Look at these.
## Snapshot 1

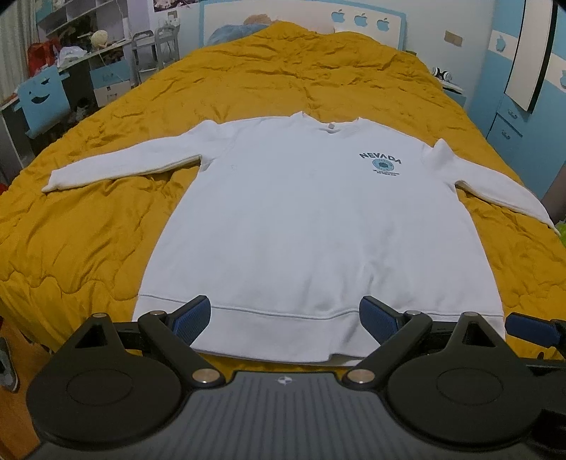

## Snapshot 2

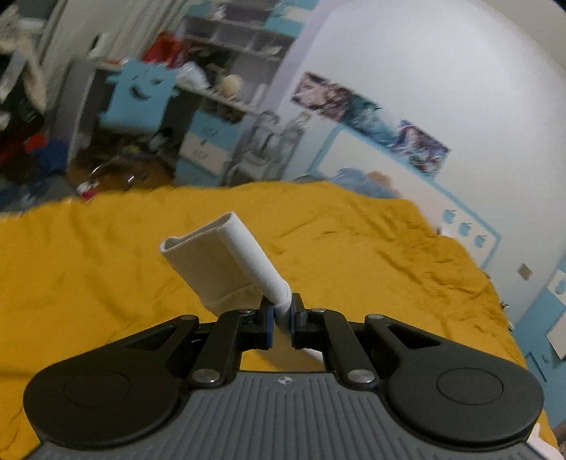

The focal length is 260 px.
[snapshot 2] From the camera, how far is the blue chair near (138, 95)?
About 117.2 cm from the camera.
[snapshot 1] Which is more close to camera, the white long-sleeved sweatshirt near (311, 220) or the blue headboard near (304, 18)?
That would be the white long-sleeved sweatshirt.
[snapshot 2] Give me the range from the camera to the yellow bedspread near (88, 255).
The depth is 25.9 cm.
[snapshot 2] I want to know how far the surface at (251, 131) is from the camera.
It's 162.7 cm away.
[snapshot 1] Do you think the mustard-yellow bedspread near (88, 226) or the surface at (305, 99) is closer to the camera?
The closer one is the mustard-yellow bedspread near (88, 226).
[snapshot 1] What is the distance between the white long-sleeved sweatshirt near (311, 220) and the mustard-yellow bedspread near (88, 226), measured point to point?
I'd say 35.9 cm.
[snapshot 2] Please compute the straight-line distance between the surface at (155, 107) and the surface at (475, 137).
They're about 218.1 cm apart.
